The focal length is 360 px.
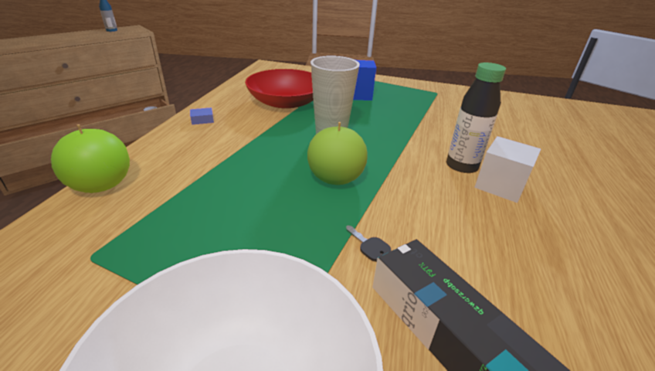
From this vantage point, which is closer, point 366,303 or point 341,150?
point 366,303

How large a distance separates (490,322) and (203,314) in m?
0.203

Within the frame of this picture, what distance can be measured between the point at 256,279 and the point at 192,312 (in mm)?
51

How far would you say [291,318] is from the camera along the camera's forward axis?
0.876 feet

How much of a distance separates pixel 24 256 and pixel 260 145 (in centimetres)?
28.2

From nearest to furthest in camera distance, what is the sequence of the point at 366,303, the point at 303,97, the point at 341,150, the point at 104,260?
the point at 366,303 → the point at 104,260 → the point at 341,150 → the point at 303,97

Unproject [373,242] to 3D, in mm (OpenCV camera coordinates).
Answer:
(45, 56, 353)

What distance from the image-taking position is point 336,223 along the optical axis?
37.9 centimetres

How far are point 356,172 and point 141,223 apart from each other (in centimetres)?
23.2

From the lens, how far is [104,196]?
0.402 metres

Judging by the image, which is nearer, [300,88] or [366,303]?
[366,303]

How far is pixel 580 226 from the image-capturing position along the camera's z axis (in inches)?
15.53

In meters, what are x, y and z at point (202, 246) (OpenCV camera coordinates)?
(-0.119, 0.058, 0.344)

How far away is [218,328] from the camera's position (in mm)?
266

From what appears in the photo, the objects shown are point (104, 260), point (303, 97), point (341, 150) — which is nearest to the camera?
point (104, 260)

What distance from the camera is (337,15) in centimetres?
234.4

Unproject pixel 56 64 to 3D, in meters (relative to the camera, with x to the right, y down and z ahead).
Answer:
(-1.273, -0.568, 1.696)

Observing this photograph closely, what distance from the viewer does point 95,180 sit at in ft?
1.235

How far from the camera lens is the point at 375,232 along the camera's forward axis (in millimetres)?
373

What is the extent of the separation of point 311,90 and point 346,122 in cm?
17.1

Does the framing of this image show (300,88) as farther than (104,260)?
Yes

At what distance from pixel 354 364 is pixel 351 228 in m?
0.160

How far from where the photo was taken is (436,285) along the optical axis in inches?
10.65
